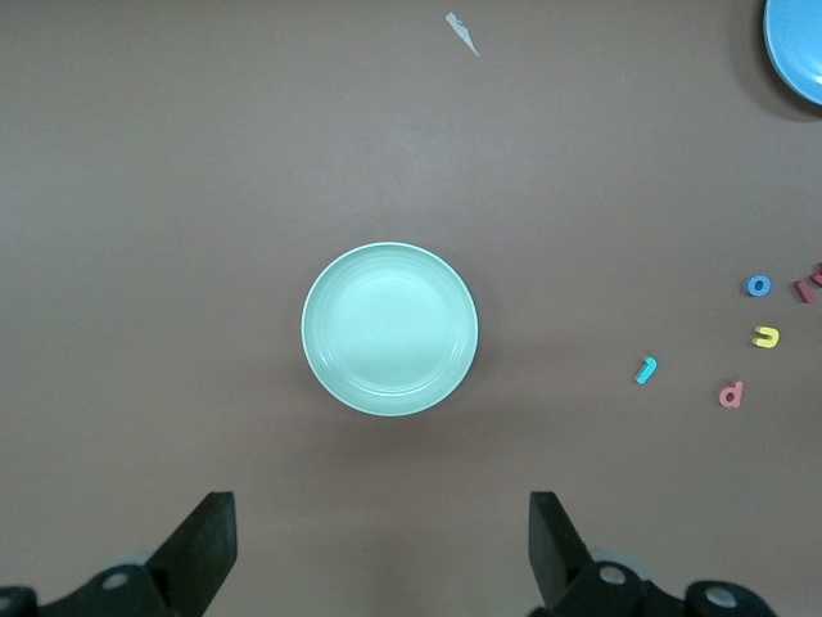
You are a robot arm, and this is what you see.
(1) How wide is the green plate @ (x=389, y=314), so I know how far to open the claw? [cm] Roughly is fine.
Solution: The green plate @ (x=389, y=314): about 20 cm.
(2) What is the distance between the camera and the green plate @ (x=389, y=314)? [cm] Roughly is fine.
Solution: Close to 58 cm.
